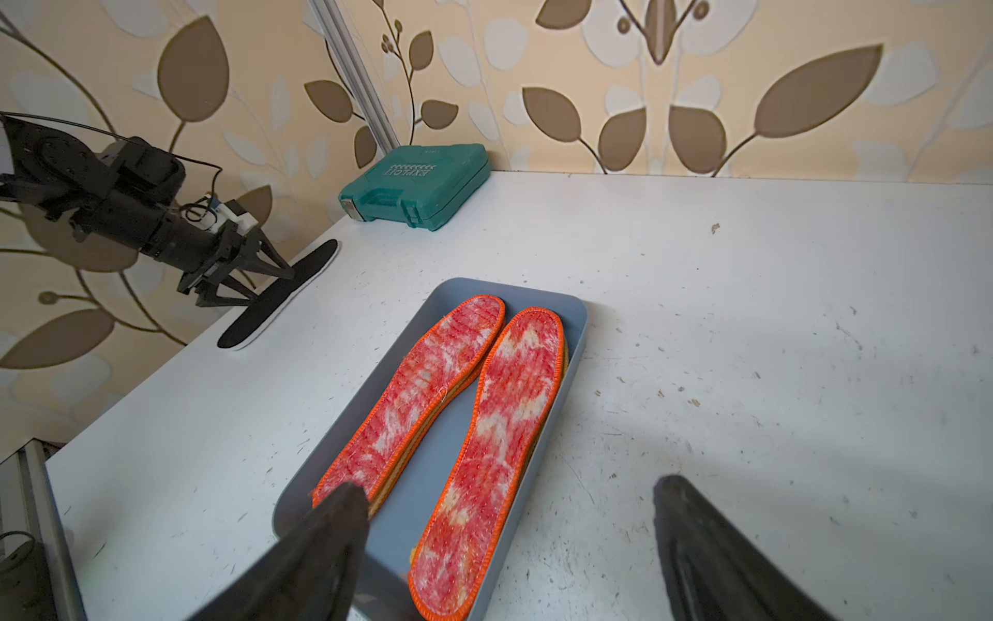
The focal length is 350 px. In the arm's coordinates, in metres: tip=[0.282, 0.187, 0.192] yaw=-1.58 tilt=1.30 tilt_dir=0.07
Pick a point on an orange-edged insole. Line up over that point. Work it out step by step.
Orange-edged insole: pixel (525, 360)
Where the gripper would land: (585, 618)
Offset right in the image ≈ -0.024 m
Offset up in the image ≈ 0.167 m
Image right, in the arm's axes = (cos(yaw), sin(yaw)) = (cos(-1.58), sin(-1.58)) = (-0.009, -1.000)
Image up, in the arm's axes = (-sin(yaw), cos(yaw)) = (1.000, -0.009)
Move = offset right × image right + offset up × image up = -0.024 × (-0.009, -1.000) + 0.167 × (1.000, -0.009) = (0.167, 0.022) m
Target = tip + move = (0.282, 0.187) + (0.167, 0.022) = (0.449, 0.209) m
Distance to move = √(0.167² + 0.022²) = 0.168 m
Lined up before the move (within 0.02 m)? 0.168 ≥ 0.02, so no
